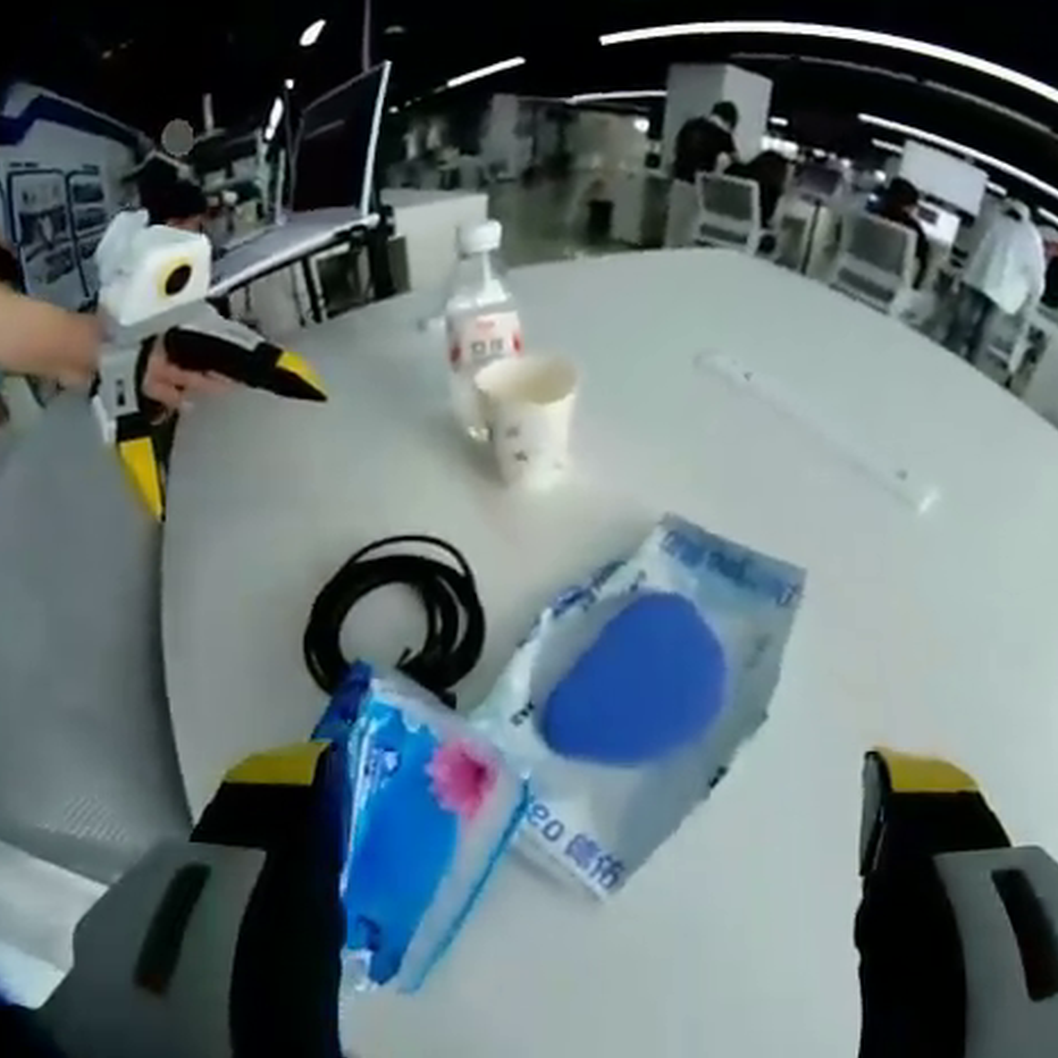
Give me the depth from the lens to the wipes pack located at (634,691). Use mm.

about 239 mm

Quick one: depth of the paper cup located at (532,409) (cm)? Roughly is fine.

about 29 cm

